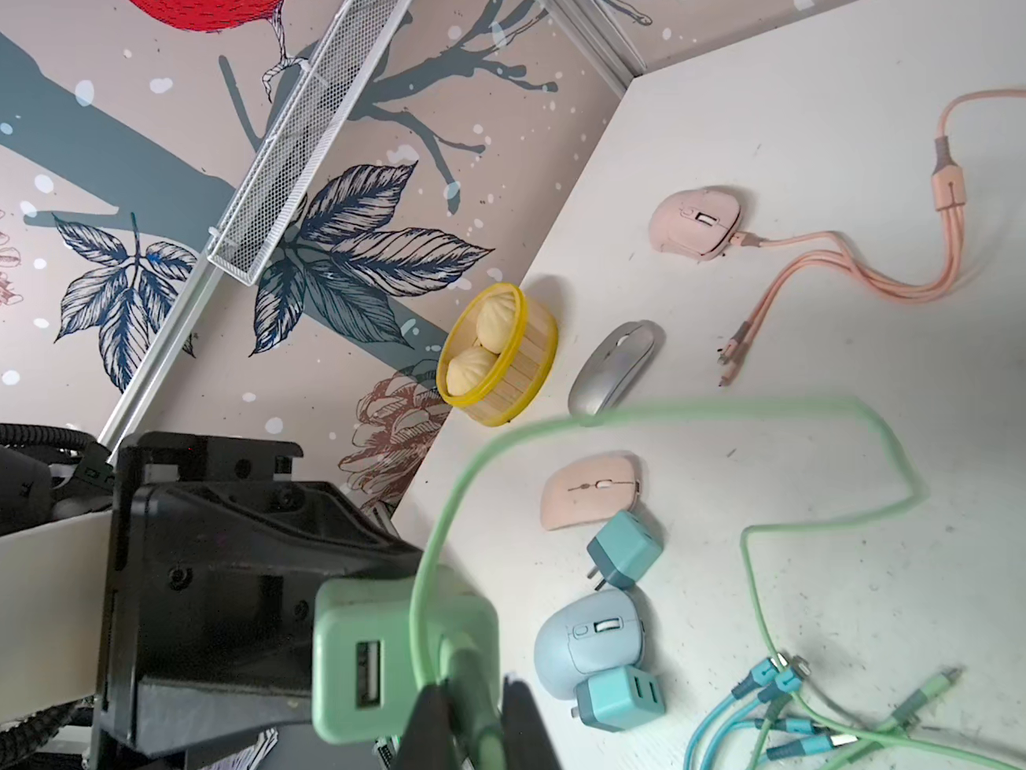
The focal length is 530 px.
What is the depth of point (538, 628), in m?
0.488
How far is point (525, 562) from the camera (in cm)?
53.5
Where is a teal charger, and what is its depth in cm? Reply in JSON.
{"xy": [622, 549], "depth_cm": 42.0}
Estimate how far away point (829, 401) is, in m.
0.368
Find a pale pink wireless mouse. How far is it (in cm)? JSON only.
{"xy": [695, 219], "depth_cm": 50.0}
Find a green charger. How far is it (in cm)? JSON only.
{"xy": [365, 690], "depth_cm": 11.1}
